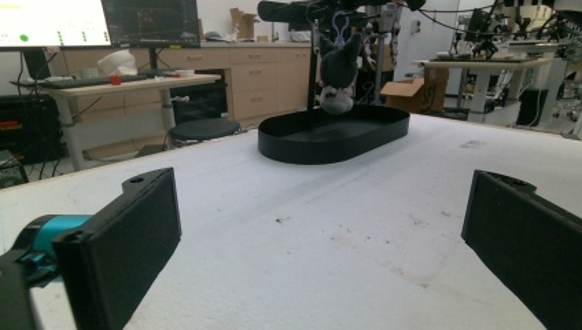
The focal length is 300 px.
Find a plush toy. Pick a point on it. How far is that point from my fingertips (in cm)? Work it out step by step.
Where the fingertips would meet: pixel (316, 184), depth ≈ 11.4 cm
Plush toy: pixel (338, 69), depth ≈ 47.6 cm
Forward = object depth - fingertip depth = 47.6 - 11.4 = 36.2 cm
Right of the fingertips ≈ 6.5 cm
Down from the fingertips ≈ -15.9 cm
Straight-line distance = sqrt(forward^2 + right^2 + down^2) = sqrt(36.2^2 + 6.5^2 + (-15.9)^2) = 40.1 cm
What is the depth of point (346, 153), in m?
0.382
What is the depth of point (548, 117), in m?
2.996
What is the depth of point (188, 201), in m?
0.287
